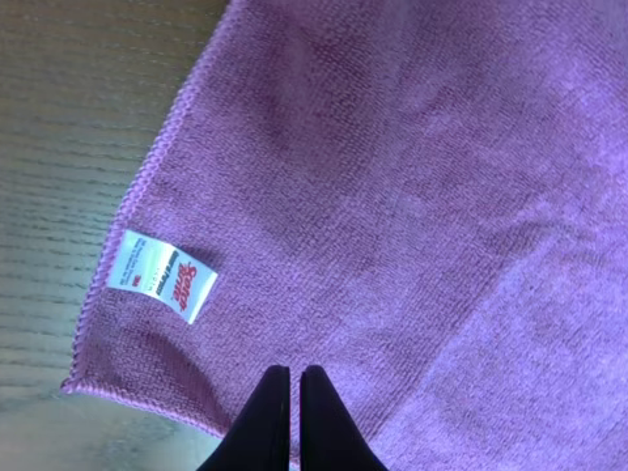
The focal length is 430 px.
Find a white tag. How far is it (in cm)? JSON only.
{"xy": [156, 270], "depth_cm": 15.7}
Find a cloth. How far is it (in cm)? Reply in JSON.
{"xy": [424, 170], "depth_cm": 15.6}
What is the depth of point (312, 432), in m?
0.064
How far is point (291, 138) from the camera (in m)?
0.147
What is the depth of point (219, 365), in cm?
17.1
